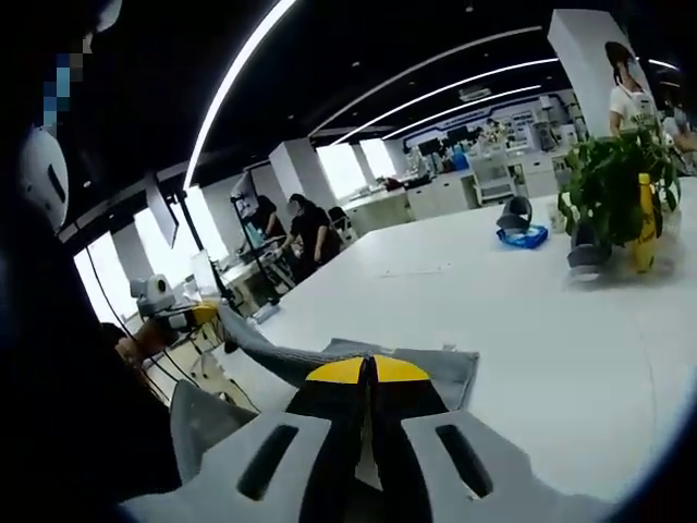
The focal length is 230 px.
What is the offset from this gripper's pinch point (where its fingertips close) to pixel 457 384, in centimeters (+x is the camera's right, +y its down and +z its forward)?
(13.9, 14.8, 16.9)

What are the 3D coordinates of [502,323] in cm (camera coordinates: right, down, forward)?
(26.9, 13.1, 36.6)

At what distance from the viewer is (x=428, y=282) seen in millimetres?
631

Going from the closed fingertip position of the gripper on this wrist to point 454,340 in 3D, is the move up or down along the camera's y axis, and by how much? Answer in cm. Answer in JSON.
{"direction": "down", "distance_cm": 10.8}

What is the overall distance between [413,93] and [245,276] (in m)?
4.97

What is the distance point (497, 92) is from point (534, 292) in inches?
265.40

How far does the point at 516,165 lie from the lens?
2.10m

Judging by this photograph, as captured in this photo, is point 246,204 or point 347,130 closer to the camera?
point 246,204

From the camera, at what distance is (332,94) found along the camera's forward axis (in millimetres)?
3269

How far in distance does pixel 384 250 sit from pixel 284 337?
23.77 inches

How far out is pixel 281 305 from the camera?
92.1 centimetres

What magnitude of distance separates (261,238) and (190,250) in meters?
2.91

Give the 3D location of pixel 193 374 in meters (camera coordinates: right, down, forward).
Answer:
(-1.921, 1.372, 1.835)

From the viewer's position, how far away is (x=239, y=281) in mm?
2177

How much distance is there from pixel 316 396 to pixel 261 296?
321.8 centimetres

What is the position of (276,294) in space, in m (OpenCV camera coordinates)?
(-0.946, 0.449, 2.408)

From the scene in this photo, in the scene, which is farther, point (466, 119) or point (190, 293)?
point (466, 119)

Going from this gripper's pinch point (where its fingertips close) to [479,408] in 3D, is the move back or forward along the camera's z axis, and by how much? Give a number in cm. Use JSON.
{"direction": "forward", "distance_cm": 11.1}

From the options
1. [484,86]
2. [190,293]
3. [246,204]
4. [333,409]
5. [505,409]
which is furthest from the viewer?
[484,86]

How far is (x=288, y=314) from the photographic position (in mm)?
807

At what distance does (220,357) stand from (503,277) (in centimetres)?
93.0

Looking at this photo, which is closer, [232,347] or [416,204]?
[232,347]

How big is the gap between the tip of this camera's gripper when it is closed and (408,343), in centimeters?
34.7

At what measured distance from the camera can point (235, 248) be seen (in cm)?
441.9

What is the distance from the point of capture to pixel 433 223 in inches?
44.68

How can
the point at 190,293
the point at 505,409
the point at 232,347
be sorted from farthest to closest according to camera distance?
the point at 190,293, the point at 232,347, the point at 505,409

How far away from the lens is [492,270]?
1.761ft
